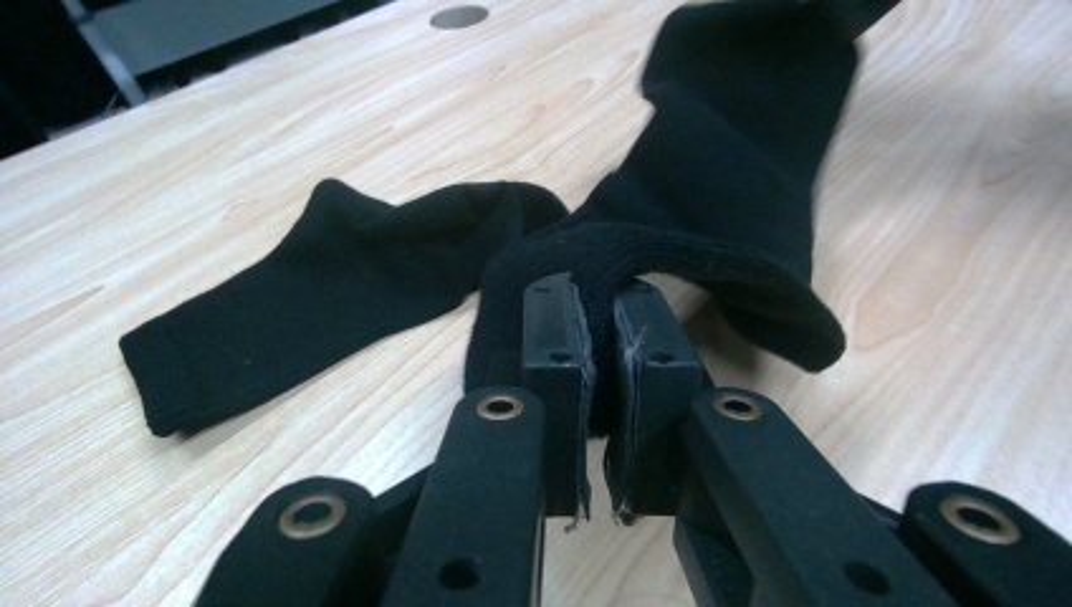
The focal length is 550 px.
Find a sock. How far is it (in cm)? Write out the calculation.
Location: (372, 264)
Opposite edges: (132, 371), (515, 182)
Size in pixels = √((515 − 132)² + (371 − 182)²) = 427 px
Actual size ≈ 17.3 cm
Depth = focal length × actual size ÷ size in pixels = 550 × 17.3 ÷ 427 = 22.3 cm
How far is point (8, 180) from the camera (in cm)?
34.9
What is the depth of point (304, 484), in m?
0.062
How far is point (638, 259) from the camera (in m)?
0.111
